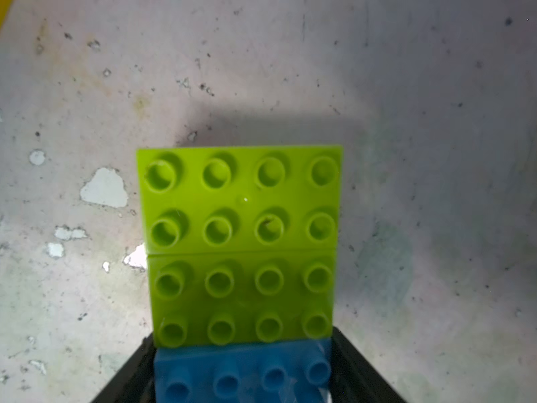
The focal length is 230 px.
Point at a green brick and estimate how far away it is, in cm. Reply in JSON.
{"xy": [196, 318], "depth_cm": 7.7}
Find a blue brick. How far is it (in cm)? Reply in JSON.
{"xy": [277, 372], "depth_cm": 7.9}
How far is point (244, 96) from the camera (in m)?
0.105
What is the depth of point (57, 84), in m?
0.100
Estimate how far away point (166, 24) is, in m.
0.099
